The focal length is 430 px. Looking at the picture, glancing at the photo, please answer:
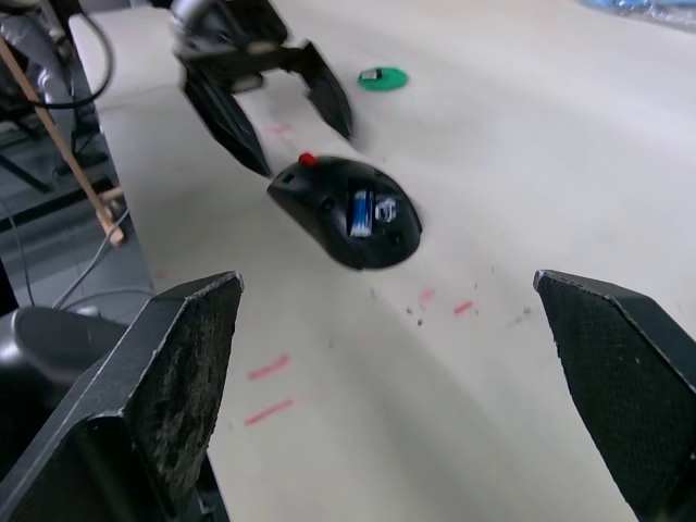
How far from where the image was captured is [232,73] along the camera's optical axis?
276 millimetres

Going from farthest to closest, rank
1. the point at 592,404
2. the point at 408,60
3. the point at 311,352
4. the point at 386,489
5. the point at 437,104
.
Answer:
1. the point at 408,60
2. the point at 437,104
3. the point at 311,352
4. the point at 386,489
5. the point at 592,404

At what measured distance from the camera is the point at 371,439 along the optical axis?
17.5cm

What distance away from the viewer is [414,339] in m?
0.208

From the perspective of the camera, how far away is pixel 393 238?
0.786ft

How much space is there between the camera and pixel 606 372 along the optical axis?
7.5 centimetres

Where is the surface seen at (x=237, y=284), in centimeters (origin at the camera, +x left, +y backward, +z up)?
(2.7, -10.2, -0.6)

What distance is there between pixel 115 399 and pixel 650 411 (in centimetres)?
7.7

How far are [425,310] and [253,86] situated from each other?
0.201m

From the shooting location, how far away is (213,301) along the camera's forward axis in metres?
0.084

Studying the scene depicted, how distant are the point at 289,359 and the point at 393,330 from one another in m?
0.052

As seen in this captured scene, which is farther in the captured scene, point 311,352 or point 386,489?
point 311,352

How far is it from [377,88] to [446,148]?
0.118m

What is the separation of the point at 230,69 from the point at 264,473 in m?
0.235

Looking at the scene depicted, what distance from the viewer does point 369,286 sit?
0.236 meters

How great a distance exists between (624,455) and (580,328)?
0.077 ft

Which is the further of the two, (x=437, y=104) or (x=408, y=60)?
(x=408, y=60)

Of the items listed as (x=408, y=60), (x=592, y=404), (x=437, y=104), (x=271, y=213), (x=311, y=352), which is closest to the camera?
(x=592, y=404)

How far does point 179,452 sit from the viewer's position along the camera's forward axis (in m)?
0.067

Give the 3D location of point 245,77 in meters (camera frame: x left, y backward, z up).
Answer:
(0.070, -0.288, 0.123)

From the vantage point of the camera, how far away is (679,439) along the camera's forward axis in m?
0.060

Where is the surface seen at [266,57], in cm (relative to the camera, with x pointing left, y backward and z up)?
(5.4, -28.1, 13.4)

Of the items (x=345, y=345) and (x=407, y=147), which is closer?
(x=345, y=345)
